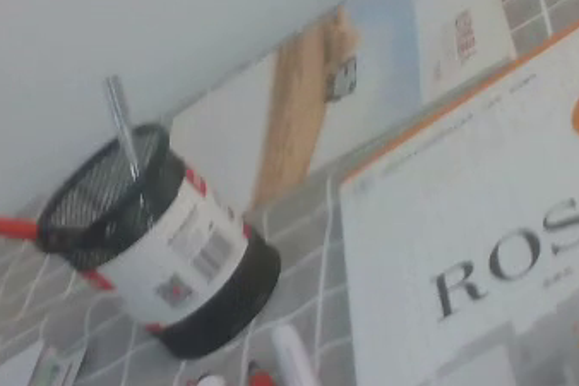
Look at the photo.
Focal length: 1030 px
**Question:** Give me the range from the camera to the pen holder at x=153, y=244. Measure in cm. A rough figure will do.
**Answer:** Roughly 51 centimeters from the viewpoint.

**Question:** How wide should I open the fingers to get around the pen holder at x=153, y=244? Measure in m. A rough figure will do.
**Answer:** About 0.07 meters across.

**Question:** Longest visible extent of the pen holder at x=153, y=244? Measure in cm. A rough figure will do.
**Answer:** I'd say 12 centimeters.

